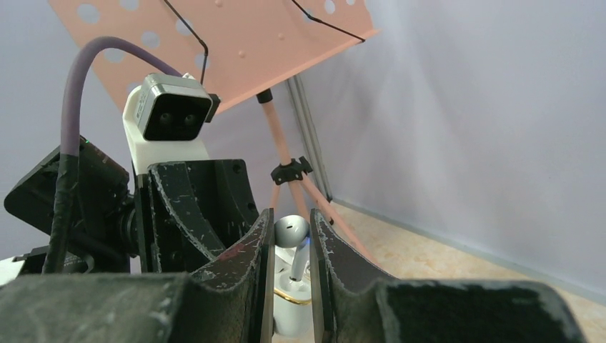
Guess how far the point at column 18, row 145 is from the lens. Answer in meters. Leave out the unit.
0.493

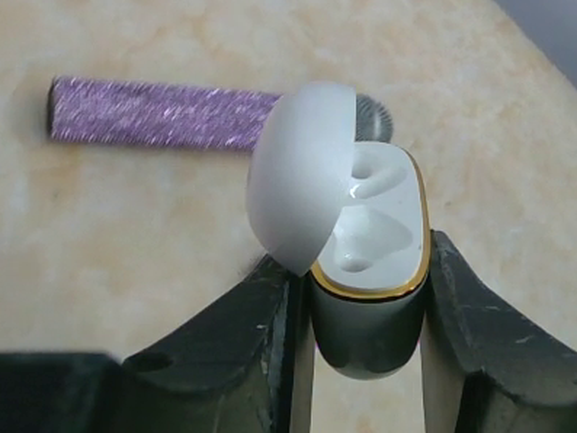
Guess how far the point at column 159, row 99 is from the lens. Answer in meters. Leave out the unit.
0.391

